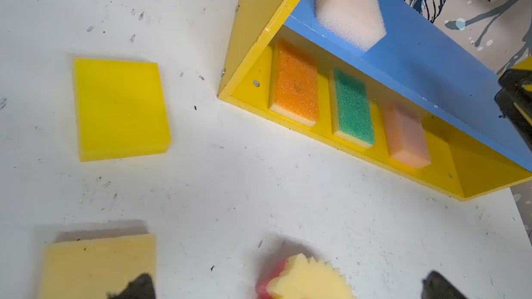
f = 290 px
If the green sponge located at (x=348, y=90) were pushed directly away from the centre of the photo, which way would it move in the image, right or left?
Right.
Is it untrue that the yellow sponge located at (x=118, y=88) is not left of the green sponge located at (x=348, y=90)?
Yes.
With left and right reversed by mistake, which of the orange sponge located at (x=293, y=88) or the yellow sponge located at (x=118, y=88) would be picked as 'the one on the left'?
The orange sponge.
If you set aside whichever of the yellow sponge located at (x=118, y=88) and the green sponge located at (x=348, y=90) is farther from the camera, is the yellow sponge located at (x=118, y=88) what remains?
Yes.
With +z pointing forward from the camera, does the orange sponge located at (x=293, y=88) have the greater z coordinate compared with the yellow sponge located at (x=118, y=88)?
Yes.
